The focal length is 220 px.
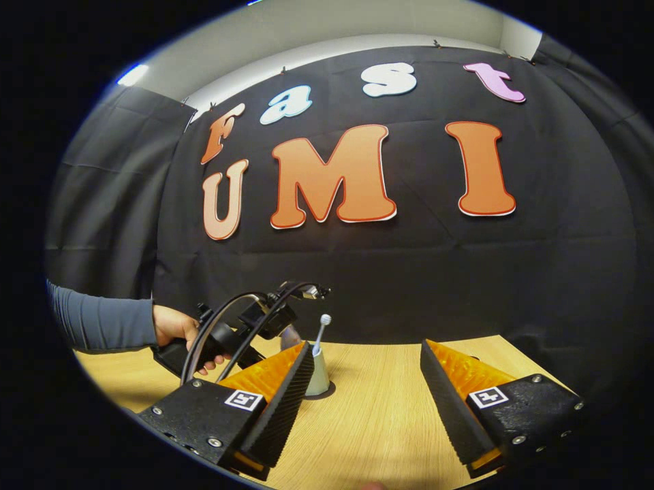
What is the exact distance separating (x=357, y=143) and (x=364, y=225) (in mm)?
255

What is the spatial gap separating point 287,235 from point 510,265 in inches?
23.06

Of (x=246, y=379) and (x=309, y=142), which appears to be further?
(x=309, y=142)

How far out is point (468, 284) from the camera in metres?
0.420

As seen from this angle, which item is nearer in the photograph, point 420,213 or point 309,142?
point 420,213

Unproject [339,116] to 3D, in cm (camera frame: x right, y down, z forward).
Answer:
(1.9, -44.1, 55.1)

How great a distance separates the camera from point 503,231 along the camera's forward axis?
36.8 centimetres

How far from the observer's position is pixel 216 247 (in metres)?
0.750

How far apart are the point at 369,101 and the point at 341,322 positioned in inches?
28.89

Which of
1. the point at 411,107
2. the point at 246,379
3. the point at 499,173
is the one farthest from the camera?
the point at 411,107

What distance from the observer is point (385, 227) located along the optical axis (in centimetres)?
49.2

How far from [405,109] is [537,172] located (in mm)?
402

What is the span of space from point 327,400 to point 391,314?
0.296 m

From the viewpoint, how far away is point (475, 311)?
0.417m

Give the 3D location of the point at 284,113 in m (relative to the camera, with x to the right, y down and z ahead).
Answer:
(-0.178, -0.535, 0.648)

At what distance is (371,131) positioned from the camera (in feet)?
1.651

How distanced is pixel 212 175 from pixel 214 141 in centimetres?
22.3

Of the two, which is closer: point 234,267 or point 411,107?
point 411,107

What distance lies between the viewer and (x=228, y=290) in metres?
0.729

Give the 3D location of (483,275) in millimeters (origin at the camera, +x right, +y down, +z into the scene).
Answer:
(355, 80, 402)

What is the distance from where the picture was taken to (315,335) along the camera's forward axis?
23.44 inches

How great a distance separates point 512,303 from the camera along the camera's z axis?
37.1 centimetres

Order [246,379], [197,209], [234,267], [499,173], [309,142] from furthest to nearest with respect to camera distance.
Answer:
[197,209] → [234,267] → [309,142] → [499,173] → [246,379]
